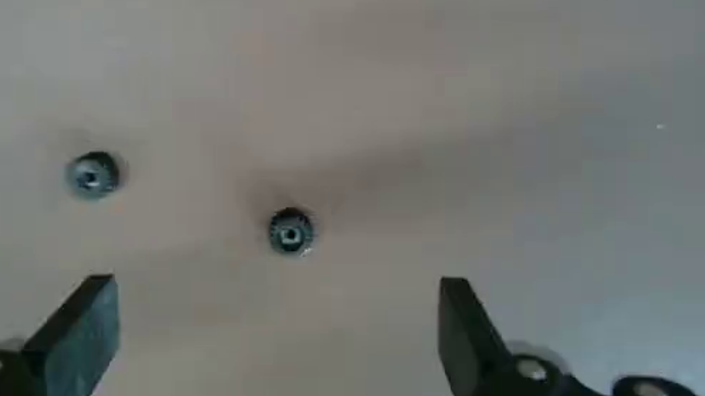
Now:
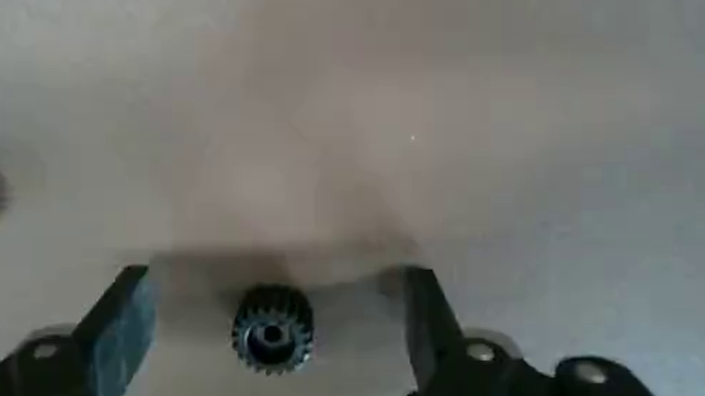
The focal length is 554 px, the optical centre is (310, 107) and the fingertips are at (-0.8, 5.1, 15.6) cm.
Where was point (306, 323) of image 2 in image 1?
[310, 225]
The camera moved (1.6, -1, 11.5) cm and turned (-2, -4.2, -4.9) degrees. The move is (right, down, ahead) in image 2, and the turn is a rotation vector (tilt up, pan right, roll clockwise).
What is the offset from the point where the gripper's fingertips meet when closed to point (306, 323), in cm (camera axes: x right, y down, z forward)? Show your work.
Same point in image 1: (310, 225)
Lens distortion: small
With the camera's turn undone = (310, 225) rotated by (2, 4.2, 4.9) degrees = (341, 206)
Shift in y = 206 - 323 = -117 px
Pixels from centre = 206 - 107 = 99 px
Depth = (focal length × move down - pixels from centre × move ahead) / shift = (554 × (-1) - 99 × 11.5) / (-117) = (-554 - 1138.5) / (-117) = -1692.5 / (-117) = 14.5 cm
Right of the camera = (x - centre x) × depth / focal length = (306 - 310) × 14.5 / 554 = -0.1 cm
Down from the camera = (y - centre y) × depth / focal length = (323 - 107) × 14.5 / 554 = 5.7 cm
Offset = (right, down, depth) - fingertips = (-0.1, 5.7, 14.5) - (-0.8, 5.1, 15.6) = (0.7, 0.6, -1.1) cm
If I closed now, would that point be between the fingertips? yes
